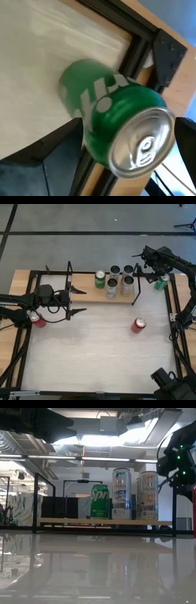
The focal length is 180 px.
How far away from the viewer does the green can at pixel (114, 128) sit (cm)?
10.0
